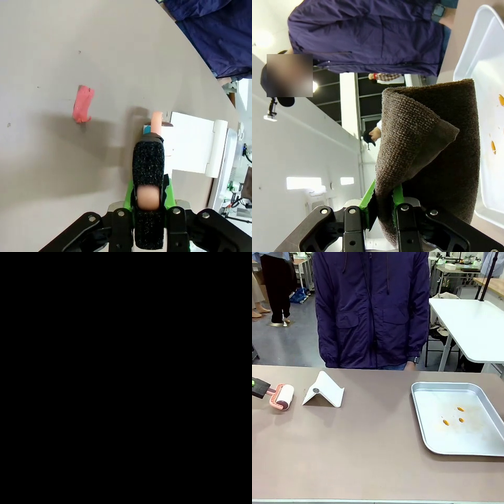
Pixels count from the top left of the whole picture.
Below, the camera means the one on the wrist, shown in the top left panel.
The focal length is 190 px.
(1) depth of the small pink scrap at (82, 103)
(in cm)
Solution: 19.1 cm
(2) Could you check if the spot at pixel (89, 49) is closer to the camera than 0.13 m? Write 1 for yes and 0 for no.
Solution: 0
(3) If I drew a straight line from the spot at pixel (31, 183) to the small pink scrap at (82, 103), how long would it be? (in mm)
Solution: 94 mm
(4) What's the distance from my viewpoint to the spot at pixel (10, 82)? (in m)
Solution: 0.133 m
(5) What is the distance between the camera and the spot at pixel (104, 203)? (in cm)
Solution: 23.0 cm
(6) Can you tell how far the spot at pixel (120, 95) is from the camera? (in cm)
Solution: 23.1 cm
